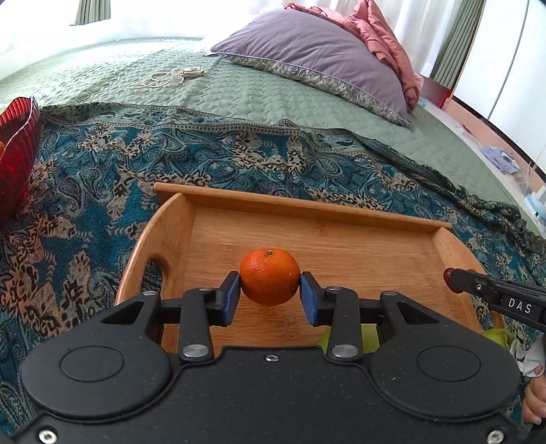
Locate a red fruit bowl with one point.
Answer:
[17, 150]

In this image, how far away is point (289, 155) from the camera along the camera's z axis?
351 mm

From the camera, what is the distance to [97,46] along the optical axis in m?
0.89

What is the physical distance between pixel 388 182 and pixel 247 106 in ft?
0.99

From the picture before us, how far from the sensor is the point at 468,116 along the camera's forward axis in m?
1.09

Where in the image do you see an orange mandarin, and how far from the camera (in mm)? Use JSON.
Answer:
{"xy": [269, 277], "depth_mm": 141}

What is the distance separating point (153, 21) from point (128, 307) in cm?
163.1

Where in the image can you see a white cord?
(170, 77)

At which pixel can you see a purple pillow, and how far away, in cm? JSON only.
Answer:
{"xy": [317, 55], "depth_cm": 66.6}

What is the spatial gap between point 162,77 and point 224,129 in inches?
13.96

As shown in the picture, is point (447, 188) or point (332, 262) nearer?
point (332, 262)

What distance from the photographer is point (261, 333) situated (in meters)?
0.17

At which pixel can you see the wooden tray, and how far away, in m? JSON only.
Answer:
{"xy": [341, 253], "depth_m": 0.241}

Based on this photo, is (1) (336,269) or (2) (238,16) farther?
(2) (238,16)

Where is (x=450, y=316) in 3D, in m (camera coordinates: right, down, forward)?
(0.195, 0.109, 0.211)

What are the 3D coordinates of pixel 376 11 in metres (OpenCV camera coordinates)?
(0.431, -0.835, 0.722)

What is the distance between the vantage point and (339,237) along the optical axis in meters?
0.26

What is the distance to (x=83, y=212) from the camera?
20.1 centimetres

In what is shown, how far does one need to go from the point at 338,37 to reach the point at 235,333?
0.90m

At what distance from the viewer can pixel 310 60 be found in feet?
2.20

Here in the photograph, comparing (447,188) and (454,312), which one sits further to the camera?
(447,188)

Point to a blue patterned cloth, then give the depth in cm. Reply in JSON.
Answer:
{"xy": [102, 171], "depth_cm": 25.2}

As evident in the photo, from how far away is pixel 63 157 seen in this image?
0.830 feet
